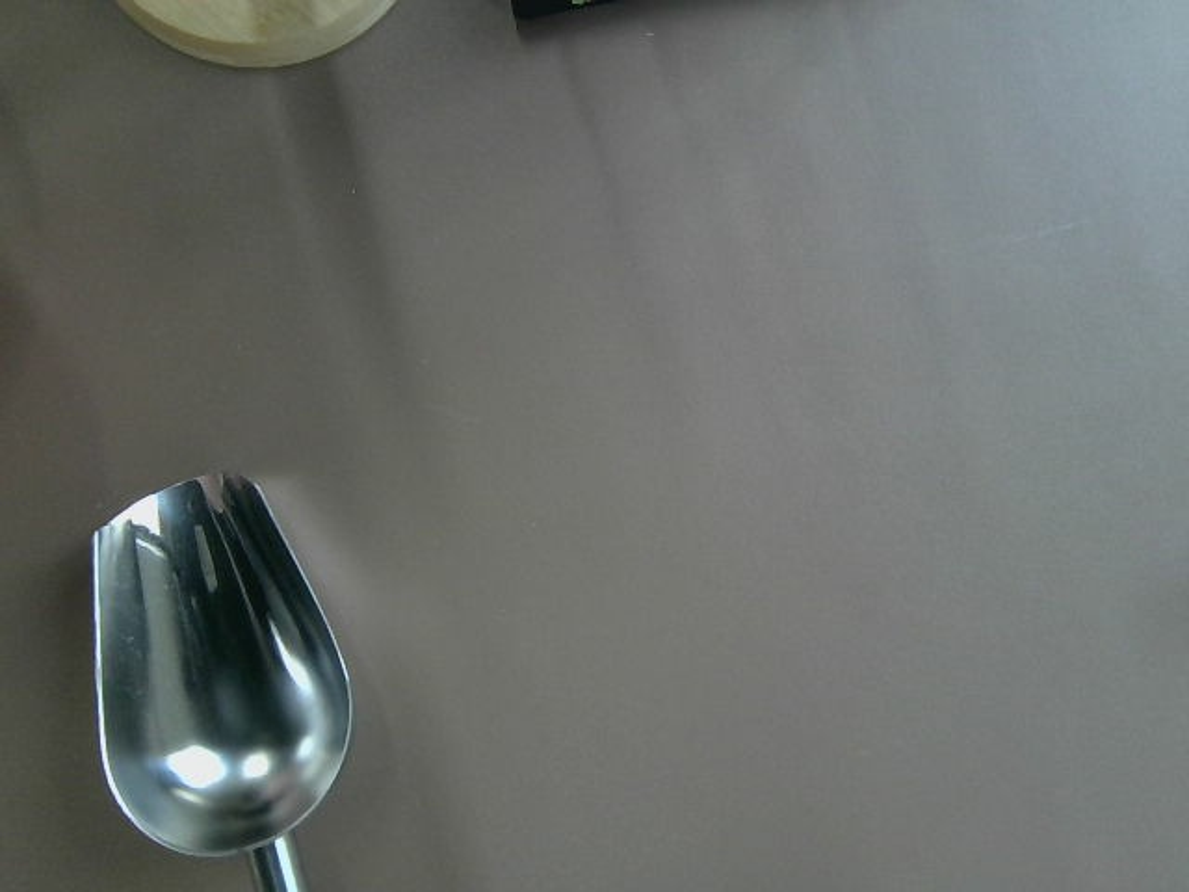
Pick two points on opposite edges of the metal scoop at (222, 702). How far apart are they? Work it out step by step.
Physical span ~ 14.7 cm
Opposite edges: (218, 476), (226, 853)
Span in pixels = sqrt((226 - 218)**2 + (853 - 476)**2) = 377 px
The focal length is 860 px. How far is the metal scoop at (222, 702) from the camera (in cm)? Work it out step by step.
Distance = focal length * physical span / span in pixels = 860 * 14.7 / 377 = 33.5 cm
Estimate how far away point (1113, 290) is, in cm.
39.0
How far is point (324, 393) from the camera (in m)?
0.37
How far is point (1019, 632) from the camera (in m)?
0.38
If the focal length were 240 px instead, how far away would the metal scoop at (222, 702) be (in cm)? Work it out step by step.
Distance = focal length * physical span / span in pixels = 240 * 14.7 / 377 = 9.4 cm
